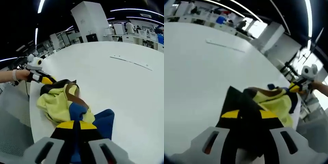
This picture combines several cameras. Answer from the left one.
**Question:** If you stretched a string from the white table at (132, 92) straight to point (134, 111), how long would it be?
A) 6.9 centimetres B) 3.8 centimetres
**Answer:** A)

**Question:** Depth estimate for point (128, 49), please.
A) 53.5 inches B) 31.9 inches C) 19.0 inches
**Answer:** C)

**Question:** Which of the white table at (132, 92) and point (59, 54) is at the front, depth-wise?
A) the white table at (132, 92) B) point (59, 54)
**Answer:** A)

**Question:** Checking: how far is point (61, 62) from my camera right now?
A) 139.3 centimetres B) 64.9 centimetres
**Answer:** B)

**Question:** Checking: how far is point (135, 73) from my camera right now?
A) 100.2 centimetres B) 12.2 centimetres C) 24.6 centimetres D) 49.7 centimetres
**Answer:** C)

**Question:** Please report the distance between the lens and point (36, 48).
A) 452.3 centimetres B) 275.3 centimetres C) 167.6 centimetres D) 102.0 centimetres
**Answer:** A)

